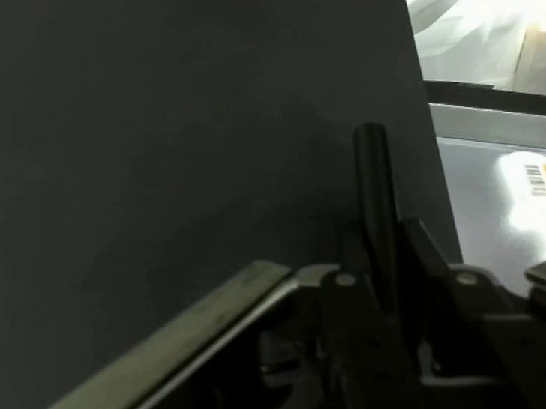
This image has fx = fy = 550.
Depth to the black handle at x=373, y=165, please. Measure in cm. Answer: 17.0 centimetres
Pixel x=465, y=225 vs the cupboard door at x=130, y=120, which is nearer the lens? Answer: the cupboard door at x=130, y=120
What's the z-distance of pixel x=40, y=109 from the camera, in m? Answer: 0.218 metres
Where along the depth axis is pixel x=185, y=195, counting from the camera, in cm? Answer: 18.9 centimetres
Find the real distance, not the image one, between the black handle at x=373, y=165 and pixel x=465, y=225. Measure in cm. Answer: 11.6 centimetres
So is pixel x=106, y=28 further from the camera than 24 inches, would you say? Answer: no
